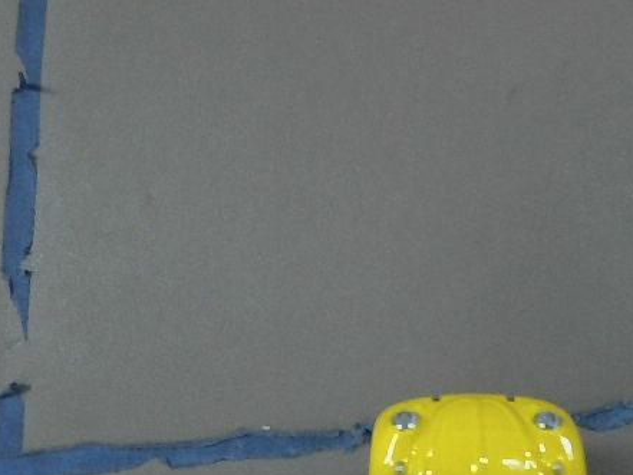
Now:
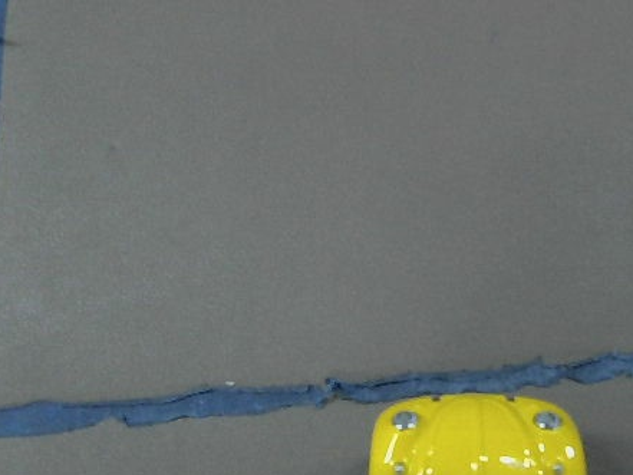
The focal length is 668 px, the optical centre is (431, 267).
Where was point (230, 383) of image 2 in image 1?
[266, 428]
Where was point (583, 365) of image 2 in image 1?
[596, 413]
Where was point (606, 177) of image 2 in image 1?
[619, 232]
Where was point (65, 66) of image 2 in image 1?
[100, 115]
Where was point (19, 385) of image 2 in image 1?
[67, 427]
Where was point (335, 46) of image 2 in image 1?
[361, 99]
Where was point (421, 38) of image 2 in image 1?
[444, 91]
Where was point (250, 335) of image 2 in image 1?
[284, 381]
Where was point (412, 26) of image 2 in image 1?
[435, 80]
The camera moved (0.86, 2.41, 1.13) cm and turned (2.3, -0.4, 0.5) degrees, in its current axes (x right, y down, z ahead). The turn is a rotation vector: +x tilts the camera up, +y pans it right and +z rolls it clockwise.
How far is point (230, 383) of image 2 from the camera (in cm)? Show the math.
In image 1: (266, 428)
Lens distortion: small
Without the rotation = (266, 428) rotated by (-2.3, 0.4, -0.5) degrees = (271, 458)
Shift in y = 458 - 383 = 75 px
Pixels from centre = 458 - 267 = 191 px
Depth = (focal length · move down - pixels from centre · move ahead) / shift = (668 · 2.41 - 191 · 1.13) / 75 = (1609.88 - 215.83) / 75 = 1394.05 / 75 = 18.6 cm
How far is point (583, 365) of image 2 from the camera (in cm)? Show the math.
In image 1: (596, 413)
Lens distortion: small
Without the rotation = (596, 413) rotated by (-2.3, 0.4, -0.5) degrees = (604, 440)
Shift in y = 440 - 365 = 75 px
Pixels from centre = 440 - 267 = 173 px
Depth = (focal length · move down - pixels from centre · move ahead) / shift = (668 · 2.41 - 173 · 1.13) / 75 = (1609.88 - 195.49) / 75 = 1414.39 / 75 = 18.9 cm
